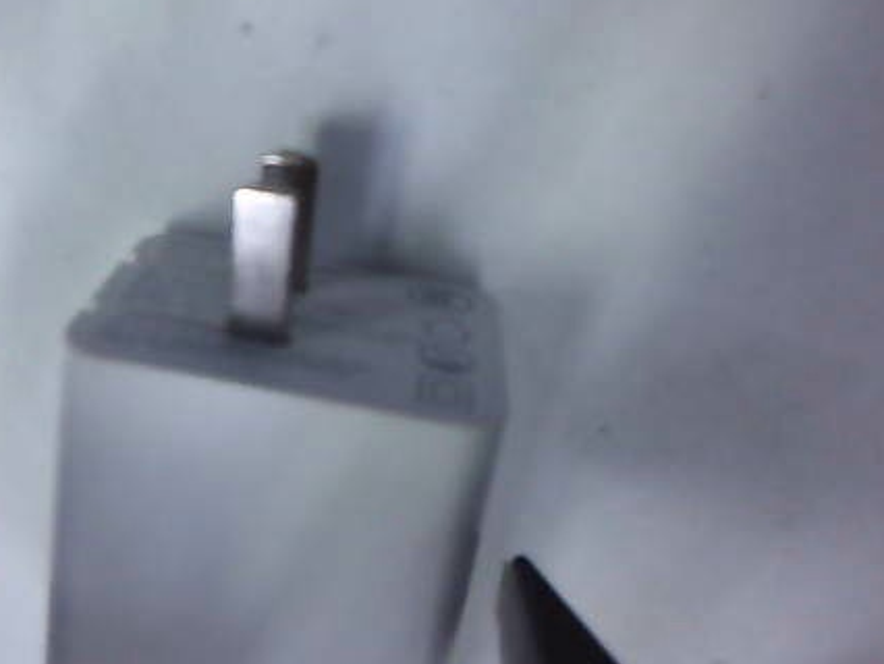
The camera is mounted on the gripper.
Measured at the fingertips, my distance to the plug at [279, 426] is 2 centimetres.
